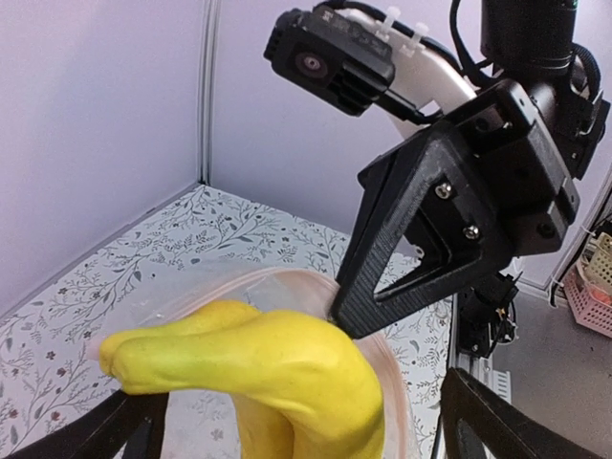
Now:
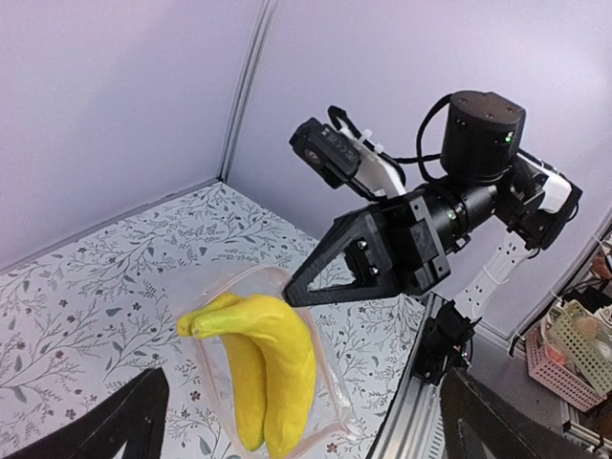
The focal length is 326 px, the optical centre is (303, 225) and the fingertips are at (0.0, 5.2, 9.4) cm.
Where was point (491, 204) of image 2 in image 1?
[555, 108]
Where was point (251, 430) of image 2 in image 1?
out of view
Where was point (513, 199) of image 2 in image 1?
[576, 100]
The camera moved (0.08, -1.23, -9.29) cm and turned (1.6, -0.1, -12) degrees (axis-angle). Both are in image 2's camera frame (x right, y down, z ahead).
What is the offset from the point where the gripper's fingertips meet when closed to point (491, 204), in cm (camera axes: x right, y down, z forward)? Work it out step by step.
Match in image 1: (555, 108)
Lens distortion: too large to triangulate
Depth ≈ 25.4 cm
Right of the camera ≈ 16.5 cm
Down from the camera ≈ -1.8 cm
From the fingertips = (right, down, depth) − fingertips = (16.5, -1.8, 25.4) − (0.0, 5.2, 9.4) = (16.5, -7.0, 16.0) cm
Is that point where the fingertips would close? no
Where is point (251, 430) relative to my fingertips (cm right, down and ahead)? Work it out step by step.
Match in image 1: out of view, so can't triangulate
Depth ≈ 22.1 cm
Right of the camera ≈ -4.1 cm
Down from the camera ≈ 16.3 cm
From the fingertips = (right, down, depth) − fingertips = (-4.1, 16.3, 22.1) − (0.0, 5.2, 9.4) = (-4.1, 11.1, 12.7) cm
Is that point where the fingertips would close? no
